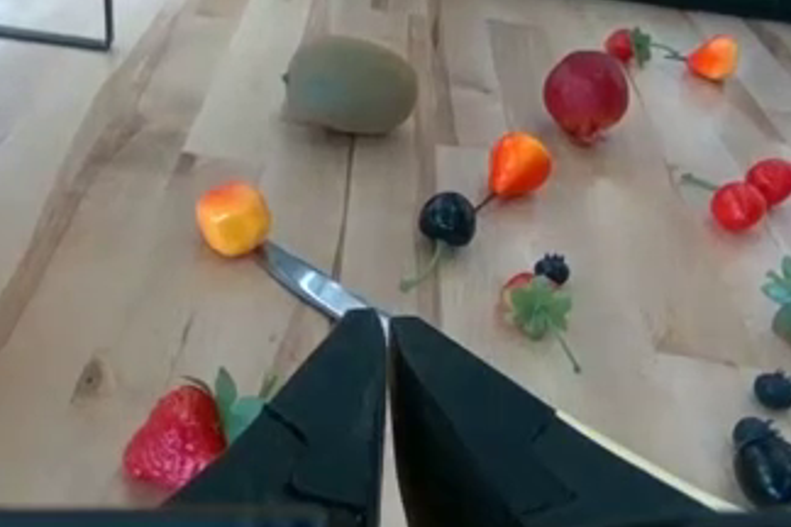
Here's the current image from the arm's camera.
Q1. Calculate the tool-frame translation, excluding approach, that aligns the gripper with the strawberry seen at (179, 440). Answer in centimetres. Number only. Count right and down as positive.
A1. (-5.1, 9.2)

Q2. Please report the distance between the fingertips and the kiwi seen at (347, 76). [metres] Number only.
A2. 0.317

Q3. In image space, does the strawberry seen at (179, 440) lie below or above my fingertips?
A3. below

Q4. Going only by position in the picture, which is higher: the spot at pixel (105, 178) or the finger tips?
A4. the spot at pixel (105, 178)

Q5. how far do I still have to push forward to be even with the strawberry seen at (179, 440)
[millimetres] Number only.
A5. 103

